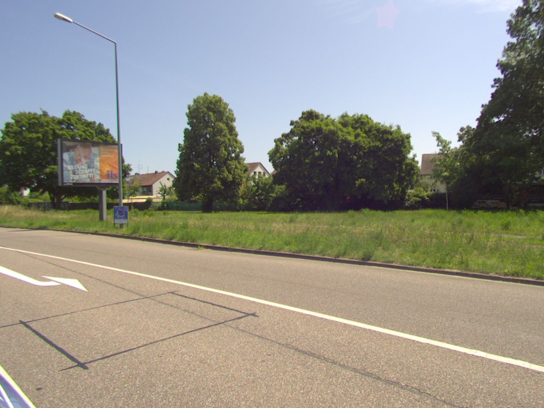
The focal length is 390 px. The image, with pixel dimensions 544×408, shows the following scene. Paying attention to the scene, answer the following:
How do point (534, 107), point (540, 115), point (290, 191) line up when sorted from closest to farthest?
point (534, 107) < point (540, 115) < point (290, 191)

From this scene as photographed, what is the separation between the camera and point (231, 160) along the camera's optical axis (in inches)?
2060

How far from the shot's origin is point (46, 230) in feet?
81.4

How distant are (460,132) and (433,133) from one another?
99.1 inches

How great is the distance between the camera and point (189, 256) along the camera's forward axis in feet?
39.2

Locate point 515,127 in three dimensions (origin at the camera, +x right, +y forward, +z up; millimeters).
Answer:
(19798, 29799, 6078)

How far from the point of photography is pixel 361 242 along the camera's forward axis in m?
11.1

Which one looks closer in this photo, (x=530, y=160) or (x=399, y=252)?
(x=399, y=252)

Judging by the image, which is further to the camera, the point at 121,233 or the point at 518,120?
the point at 518,120

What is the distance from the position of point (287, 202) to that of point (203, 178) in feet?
35.8

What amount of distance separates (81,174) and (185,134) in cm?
2475

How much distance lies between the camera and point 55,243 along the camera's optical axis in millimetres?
16899

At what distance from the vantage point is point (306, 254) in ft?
34.0

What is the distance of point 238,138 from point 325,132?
1745cm

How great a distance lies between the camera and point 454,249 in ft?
30.1

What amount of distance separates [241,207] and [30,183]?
28573 millimetres

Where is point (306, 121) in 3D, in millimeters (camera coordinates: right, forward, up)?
(3947, 43021, 8987)

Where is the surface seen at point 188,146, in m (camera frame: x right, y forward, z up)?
(-10.11, 48.48, 6.90)

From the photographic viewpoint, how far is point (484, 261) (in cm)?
812

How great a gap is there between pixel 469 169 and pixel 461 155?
553cm

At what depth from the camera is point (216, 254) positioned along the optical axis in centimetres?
1244

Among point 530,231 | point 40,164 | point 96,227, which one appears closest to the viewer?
point 530,231

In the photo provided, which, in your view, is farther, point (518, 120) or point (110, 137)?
point (110, 137)
